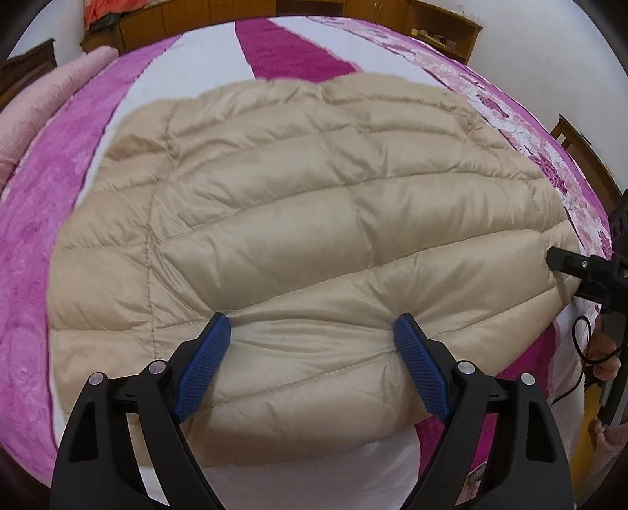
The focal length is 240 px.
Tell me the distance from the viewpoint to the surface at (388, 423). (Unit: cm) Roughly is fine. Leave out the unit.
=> 9
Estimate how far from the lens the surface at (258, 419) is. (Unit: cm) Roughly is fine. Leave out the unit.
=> 9
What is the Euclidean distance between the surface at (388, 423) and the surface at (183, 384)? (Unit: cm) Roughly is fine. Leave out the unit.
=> 9
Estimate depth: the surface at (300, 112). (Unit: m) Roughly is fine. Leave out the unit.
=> 0.15
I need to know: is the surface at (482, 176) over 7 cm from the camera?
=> Yes.
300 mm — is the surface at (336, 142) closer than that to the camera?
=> Yes.
